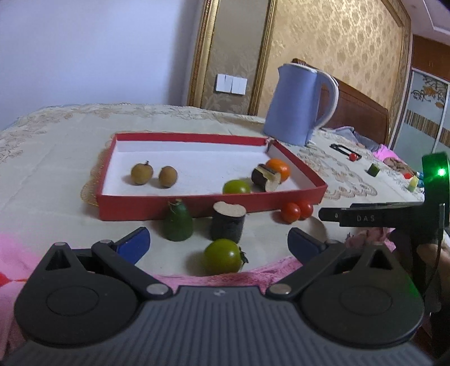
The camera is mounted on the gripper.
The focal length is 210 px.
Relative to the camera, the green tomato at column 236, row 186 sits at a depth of 24.8 cm.
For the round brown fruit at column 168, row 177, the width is 2.4 cm.
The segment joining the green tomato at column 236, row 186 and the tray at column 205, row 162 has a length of 12.3 cm.
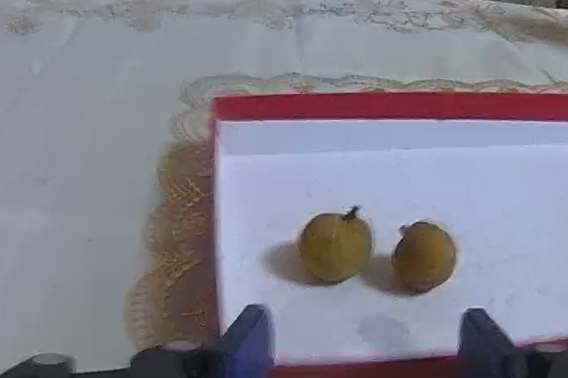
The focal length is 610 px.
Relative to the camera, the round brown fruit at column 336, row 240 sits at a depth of 23.2 cm.
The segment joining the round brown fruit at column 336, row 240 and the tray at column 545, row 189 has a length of 14.4 cm.
